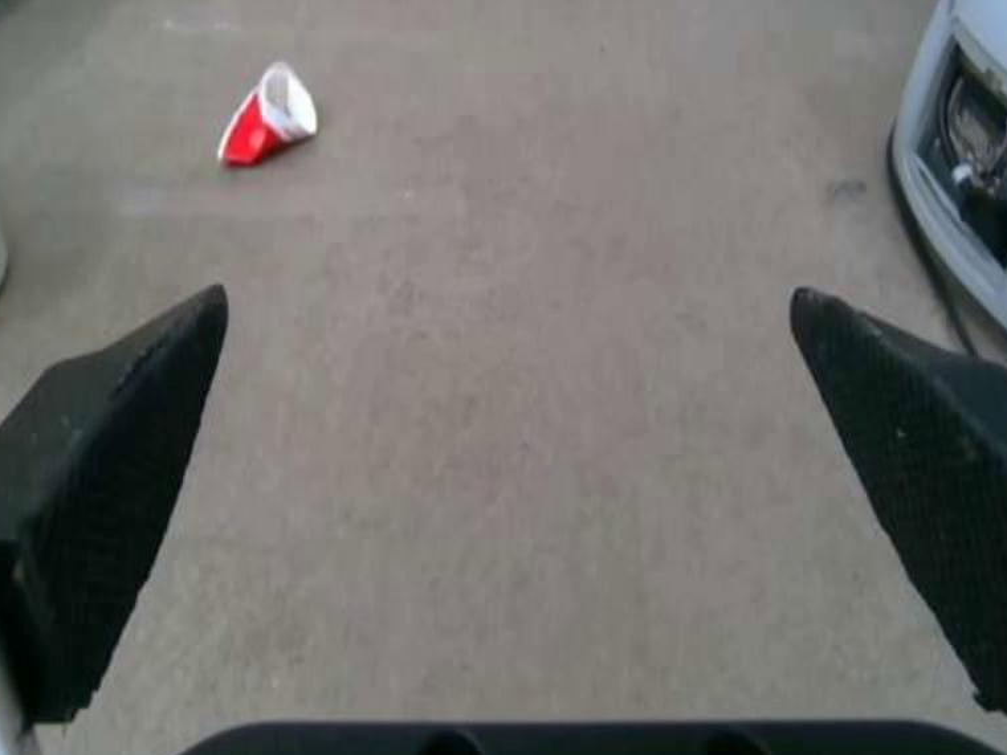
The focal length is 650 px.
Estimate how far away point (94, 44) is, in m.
1.16
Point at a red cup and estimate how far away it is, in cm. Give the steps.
Pixel: (268, 117)
Edges: (223, 134), (309, 92)
Size in pixels = √((309 − 223)² + (134 − 92)²) = 96 px
Real size ≈ 12.9 cm
Distance = focal length × real size / size in pixels = 650 × 12.9 / 96 = 87.3 cm
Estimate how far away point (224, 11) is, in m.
1.24
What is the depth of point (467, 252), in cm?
73.4
